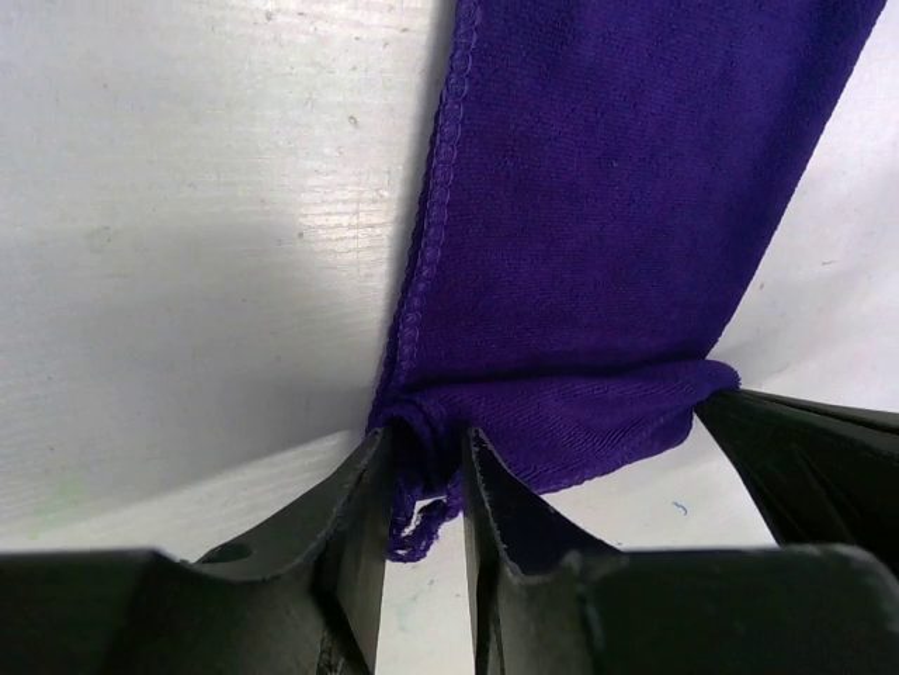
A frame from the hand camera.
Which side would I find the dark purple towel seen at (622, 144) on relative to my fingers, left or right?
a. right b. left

a. right

